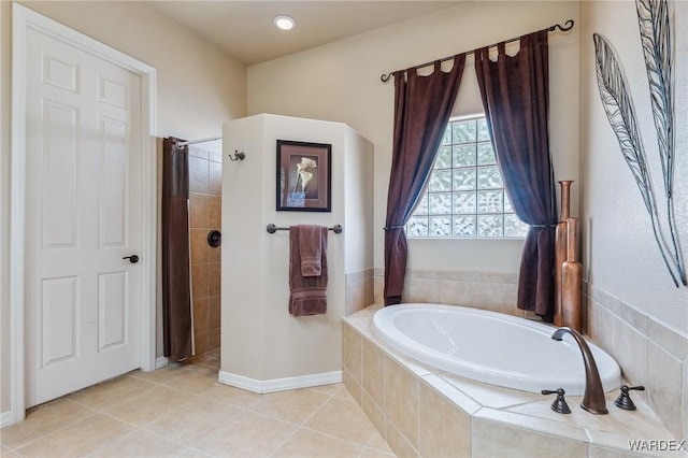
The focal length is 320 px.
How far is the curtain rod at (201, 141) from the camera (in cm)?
241.2
